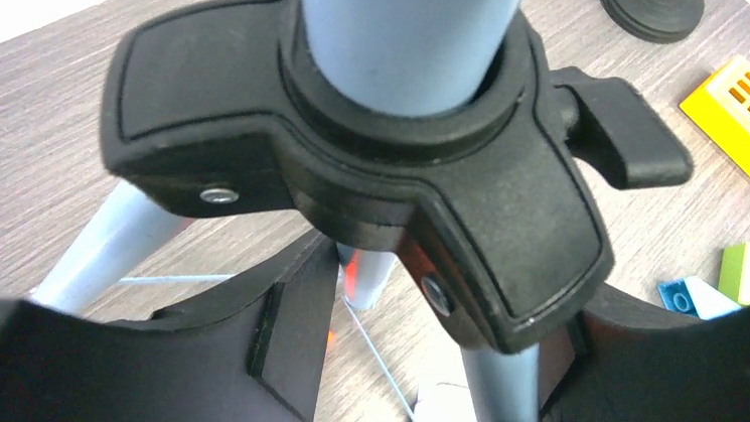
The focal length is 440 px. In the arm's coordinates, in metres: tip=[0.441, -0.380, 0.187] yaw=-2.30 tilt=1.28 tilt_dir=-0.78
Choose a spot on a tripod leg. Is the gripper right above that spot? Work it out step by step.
Tripod leg: at (496, 367)
Going straight down, the gripper lands at: (417, 235)
Offset right in the picture ≈ 0.006 m
Offset up in the picture ≈ -0.041 m
Picture right, in the arm's axes = (cos(yaw), sin(yaw)) = (cos(-2.30), sin(-2.30)) = (-0.666, -0.746)
Picture up, in the arm's axes = (-sin(yaw), cos(yaw)) = (0.746, -0.666)
Move = offset right × picture right + offset up × picture up = 0.006 × (-0.666, -0.746) + (-0.041) × (0.746, -0.666) = (-0.035, 0.023) m
Goal = tip + move = (0.441, -0.380) + (-0.035, 0.023) = (0.406, -0.357) m
Length of the move = √((-0.035)² + 0.023²) = 0.042 m
Lined up (within 0.02 m)? 0.042 ≥ 0.02, so no
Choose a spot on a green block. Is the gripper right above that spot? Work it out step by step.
Green block: at (748, 263)
Going straight down, the gripper lands at: (417, 235)
Offset right in the picture ≈ 0.277 m
Offset up in the picture ≈ 0.029 m (measured parallel to the ground, though from here the point appears below the landing spot)
Picture right, in the arm's axes = (cos(yaw), sin(yaw)) = (cos(-2.30), sin(-2.30)) = (-0.666, -0.746)
Picture up, in the arm's axes = (-sin(yaw), cos(yaw)) = (0.746, -0.666)
Move = offset right × picture right + offset up × picture up = 0.277 × (-0.666, -0.746) + 0.029 × (0.746, -0.666) = (-0.163, -0.226) m
Goal = tip + move = (0.441, -0.380) + (-0.163, -0.226) = (0.278, -0.606) m
Length of the move = √((-0.163)² + (-0.226)²) = 0.279 m
Lined up (within 0.02 m)? 0.279 ≥ 0.02, so no
